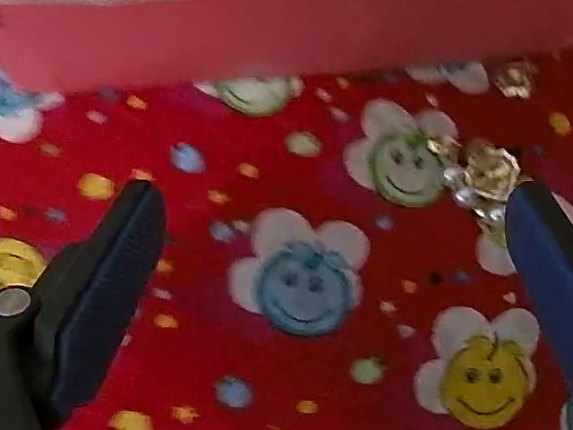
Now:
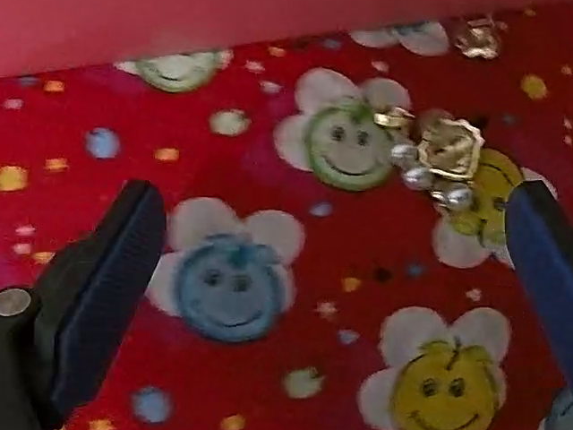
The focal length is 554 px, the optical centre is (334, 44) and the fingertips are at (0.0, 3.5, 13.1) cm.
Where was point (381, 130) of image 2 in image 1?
[433, 156]
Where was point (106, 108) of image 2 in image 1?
[187, 127]
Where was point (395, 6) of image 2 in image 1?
[447, 50]
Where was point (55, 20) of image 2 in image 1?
[143, 45]
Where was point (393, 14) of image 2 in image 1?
[445, 57]
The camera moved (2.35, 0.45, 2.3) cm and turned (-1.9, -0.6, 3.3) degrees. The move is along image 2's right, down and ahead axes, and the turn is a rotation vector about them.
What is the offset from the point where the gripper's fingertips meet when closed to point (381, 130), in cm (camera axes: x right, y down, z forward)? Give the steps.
Same point in image 1: (433, 156)
Lens distortion: small
Without the rotation = (433, 156) rotated by (1.9, 0.6, -3.3) degrees = (444, 131)
Disparity in x = 444 − 381 = 63 px
Pixels from centre = 444 − 334 = 110 px
Depth = (focal length × move right − pixels from centre × move ahead) / disparity = (554 × 2.35 − 110 × 2.3) / 63 = (1301.9 − 253) / 63 = 1048.9 / 63 = 16.6 cm
Right of the camera = (x − centre x) × depth / focal length = (381 − 334) × 16.6 / 554 = 1.4 cm
Down from the camera = (y − centre y) × depth / focal length = (130 − 44) × 16.6 / 554 = 2.6 cm
From the fingertips = (right, down, depth) − fingertips = (1.4, 2.6, 16.6) − (0.0, 3.5, 13.1) = (1.4, -0.9, 3.5) cm
Between the fingers? no
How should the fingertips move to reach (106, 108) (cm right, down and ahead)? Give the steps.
Same point in image 1: (187, 127)
Lens distortion: too large to triangulate
Depth by eye ≈ 15.4 cm
Right of the camera ≈ -6.8 cm
Down from the camera ≈ 1.9 cm
From the fingertips = (right, down, depth) − fingertips = (-6.8, 1.9, 15.4) − (0.0, 3.5, 13.1) = (-6.8, -1.6, 2.3) cm
Between the fingers? no
